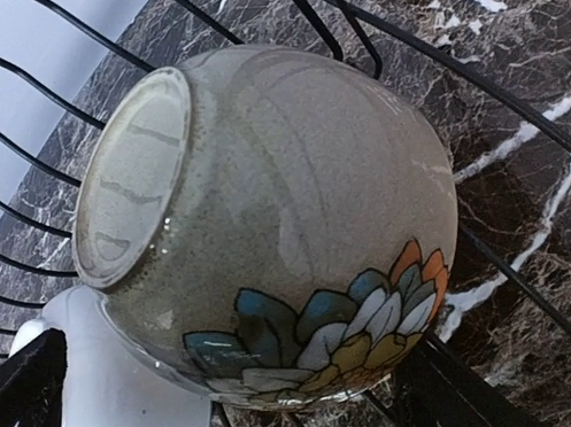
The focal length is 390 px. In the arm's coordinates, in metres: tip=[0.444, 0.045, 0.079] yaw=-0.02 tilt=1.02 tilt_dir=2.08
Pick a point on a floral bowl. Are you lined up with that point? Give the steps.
Floral bowl: at (265, 216)
Where the gripper would land if lowered straight down: (229, 359)
Error right in the picture ~ 0.031 m
Error up in the picture ~ 0.030 m
Picture right, in the arm's axes = (cos(yaw), sin(yaw)) = (cos(-0.02), sin(-0.02)) = (1.000, -0.020)
Picture up, in the arm's axes = (-sin(yaw), cos(yaw)) = (0.020, 1.000)
Move = error right * picture right + error up * picture up = 0.031 * (1.000, -0.020) + 0.030 * (0.020, 1.000) = (0.032, 0.029) m
New position = tip + move = (0.444, 0.045) + (0.032, 0.029) = (0.476, 0.074) m
Length of the move = sqrt(0.032**2 + 0.029**2) = 0.043 m
Lined up (within 0.02 m)? 0.043 >= 0.02, so no
